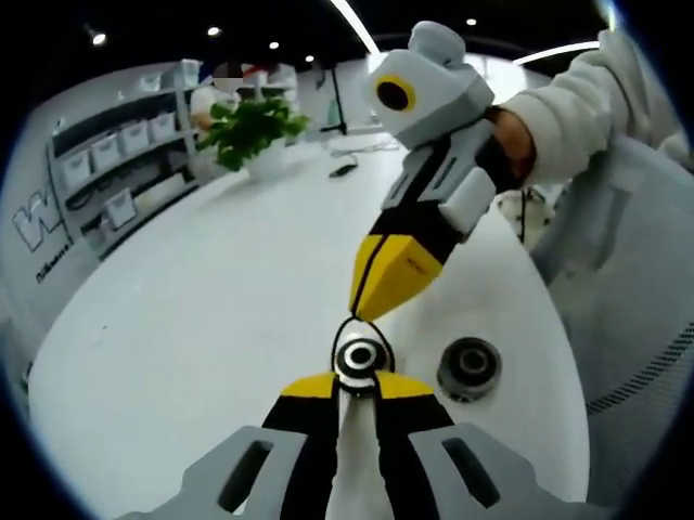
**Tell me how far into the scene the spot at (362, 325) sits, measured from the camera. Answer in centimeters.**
about 18.0 centimetres

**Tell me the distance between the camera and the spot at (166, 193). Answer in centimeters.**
about 168.1 centimetres

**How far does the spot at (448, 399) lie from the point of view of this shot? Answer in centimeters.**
about 11.9 centimetres

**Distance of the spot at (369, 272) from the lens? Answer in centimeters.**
about 12.5 centimetres

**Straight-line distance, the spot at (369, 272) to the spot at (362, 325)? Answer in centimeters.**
about 7.0 centimetres

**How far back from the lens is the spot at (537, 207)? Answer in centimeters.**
about 192.7 centimetres

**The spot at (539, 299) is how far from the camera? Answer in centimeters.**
about 16.3 centimetres

